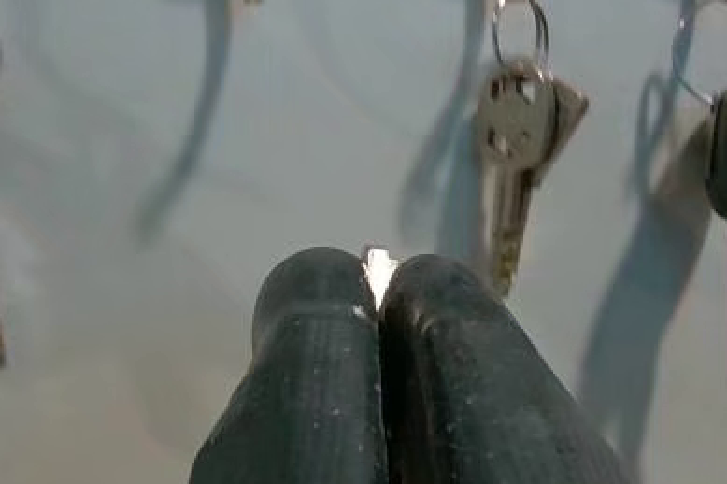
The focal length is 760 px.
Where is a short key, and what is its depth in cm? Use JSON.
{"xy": [514, 116], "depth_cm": 17.0}
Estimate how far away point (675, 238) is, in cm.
20.3
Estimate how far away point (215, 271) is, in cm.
16.5
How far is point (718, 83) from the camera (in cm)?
19.7
